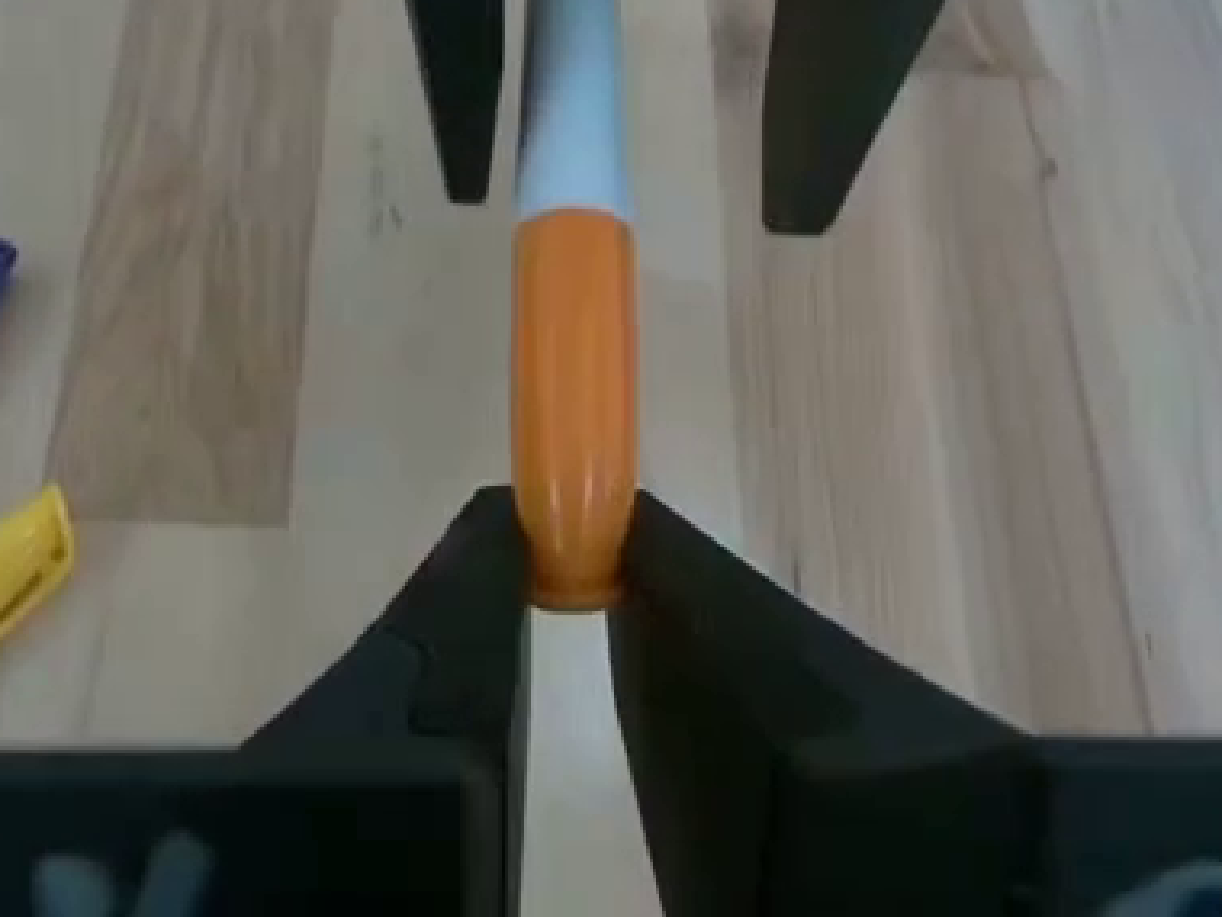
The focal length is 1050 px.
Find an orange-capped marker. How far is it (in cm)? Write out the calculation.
Location: (577, 307)
Edge pixels: (519, 238), (631, 238)
Apparent span = 631 - 519 = 112 px
Real span ≈ 1.1 cm
Distance = focal length * real span / apparent span = 1050 * 1.1 / 112 = 10.3 cm
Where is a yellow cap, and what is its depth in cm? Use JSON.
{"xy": [14, 564], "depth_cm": 17.9}
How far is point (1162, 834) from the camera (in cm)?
3.6
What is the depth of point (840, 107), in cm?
10.6
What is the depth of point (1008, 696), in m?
0.196
